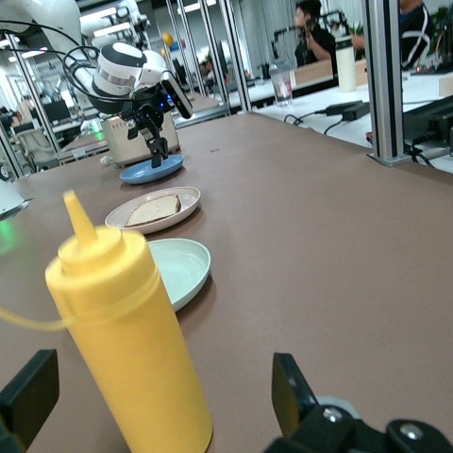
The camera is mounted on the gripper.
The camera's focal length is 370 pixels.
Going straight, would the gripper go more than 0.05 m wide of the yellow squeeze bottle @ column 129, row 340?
no
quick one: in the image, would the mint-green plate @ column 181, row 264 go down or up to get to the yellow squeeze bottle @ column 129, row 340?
down
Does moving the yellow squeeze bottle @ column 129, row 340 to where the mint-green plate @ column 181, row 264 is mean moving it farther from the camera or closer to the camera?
farther
